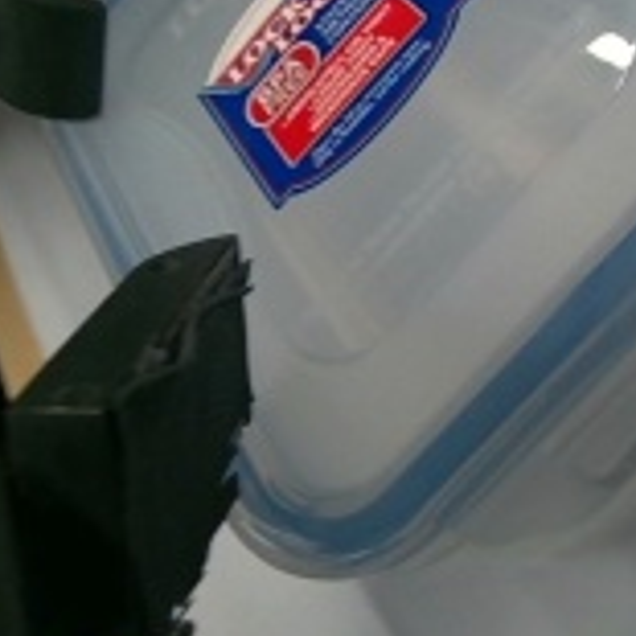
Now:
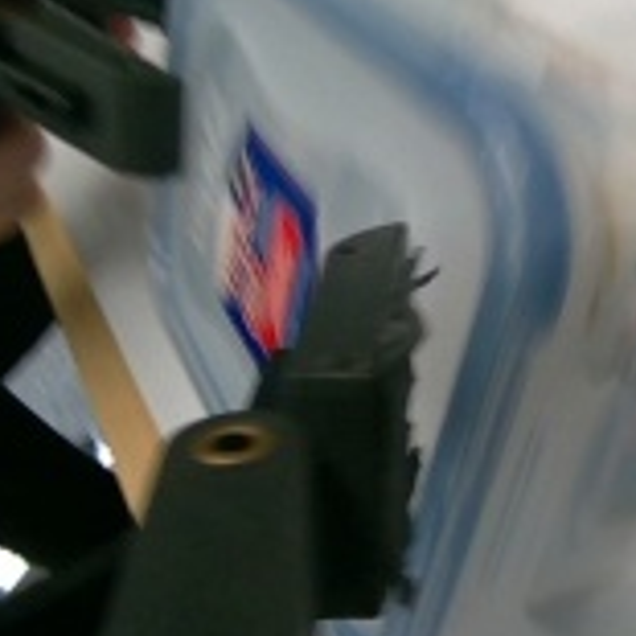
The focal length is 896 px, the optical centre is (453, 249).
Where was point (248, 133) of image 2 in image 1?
moved
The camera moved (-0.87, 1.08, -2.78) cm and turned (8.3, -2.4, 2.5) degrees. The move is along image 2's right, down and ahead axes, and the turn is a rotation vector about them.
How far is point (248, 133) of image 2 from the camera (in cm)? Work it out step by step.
In image 1: it moved, so can't triangulate
Depth ≈ 16.4 cm
